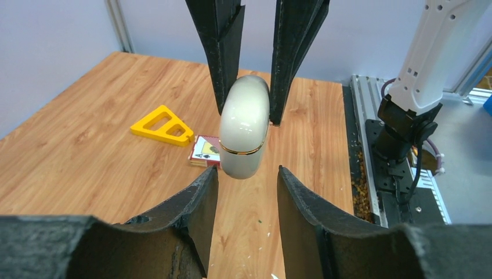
Need to know: does aligning with the yellow plastic triangle require a leftward move of the jaws?
[A] No [B] Yes
B
How far apart are the jaw tips and the white charging case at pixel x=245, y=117?
[A] 0.02 metres [B] 0.20 metres [C] 0.05 metres [D] 0.10 metres
C
